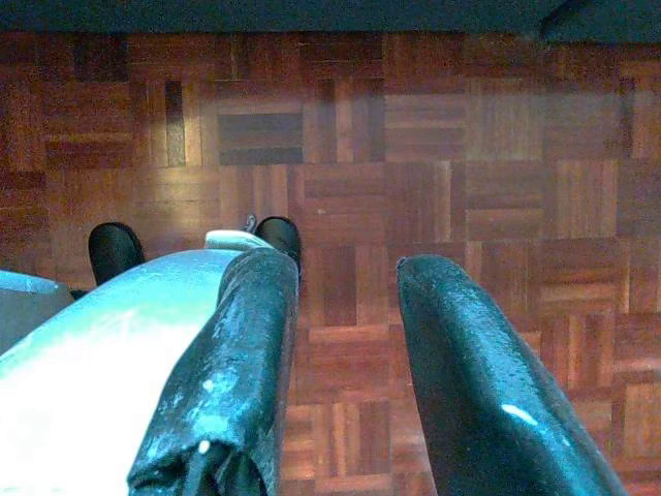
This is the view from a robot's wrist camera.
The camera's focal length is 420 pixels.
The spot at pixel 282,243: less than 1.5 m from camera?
yes

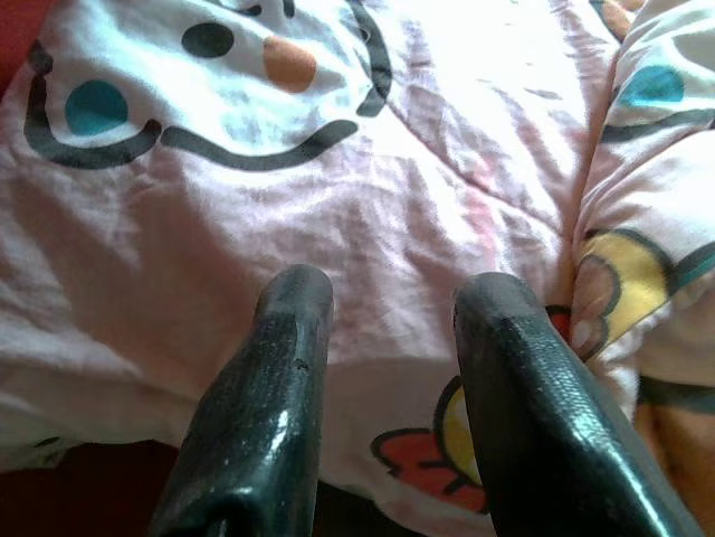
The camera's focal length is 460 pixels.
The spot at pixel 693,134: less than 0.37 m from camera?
yes

